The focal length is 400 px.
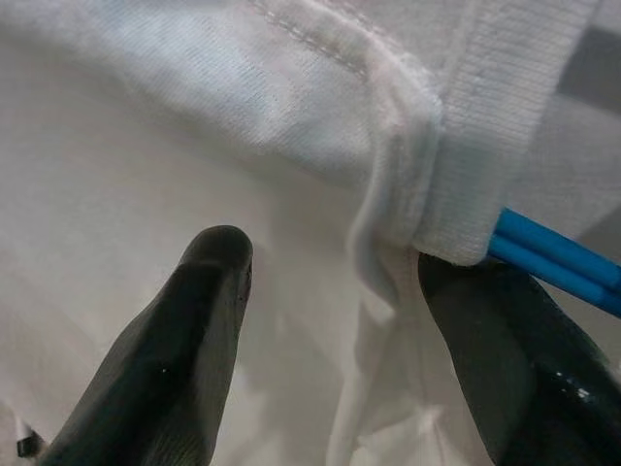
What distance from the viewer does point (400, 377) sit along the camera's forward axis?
0.399 ft

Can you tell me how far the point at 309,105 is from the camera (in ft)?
0.240

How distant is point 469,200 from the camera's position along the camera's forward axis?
0.068 m

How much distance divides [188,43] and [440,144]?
52 millimetres

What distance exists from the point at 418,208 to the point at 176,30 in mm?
58

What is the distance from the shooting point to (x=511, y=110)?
0.064 metres

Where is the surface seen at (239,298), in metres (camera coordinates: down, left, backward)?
(0.014, 0.016, -0.085)

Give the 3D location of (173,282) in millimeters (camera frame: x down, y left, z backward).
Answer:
(9, 26, -73)

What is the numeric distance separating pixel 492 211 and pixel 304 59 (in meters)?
0.044

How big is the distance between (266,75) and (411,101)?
0.091 feet

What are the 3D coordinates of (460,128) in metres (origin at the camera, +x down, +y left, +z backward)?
(-0.017, -0.024, -0.064)

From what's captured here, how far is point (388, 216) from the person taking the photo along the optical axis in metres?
0.073

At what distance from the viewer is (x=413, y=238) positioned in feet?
0.240

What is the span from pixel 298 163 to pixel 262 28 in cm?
2.6

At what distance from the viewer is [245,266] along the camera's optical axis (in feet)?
0.282

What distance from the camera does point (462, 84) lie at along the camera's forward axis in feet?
0.209

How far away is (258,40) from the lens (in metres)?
0.075
